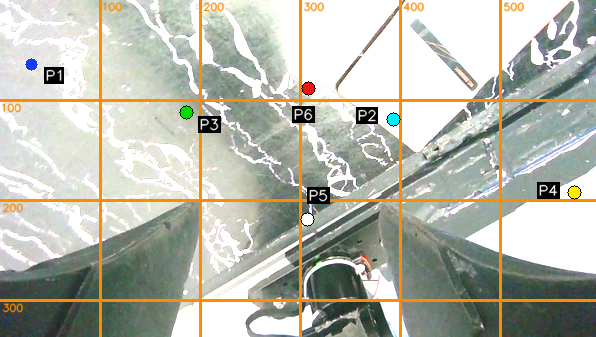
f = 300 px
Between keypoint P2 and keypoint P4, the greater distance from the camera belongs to keypoint P4.
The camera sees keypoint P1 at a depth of 20.4 cm.
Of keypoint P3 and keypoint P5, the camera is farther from keypoint P5.
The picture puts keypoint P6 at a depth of 24.1 cm.
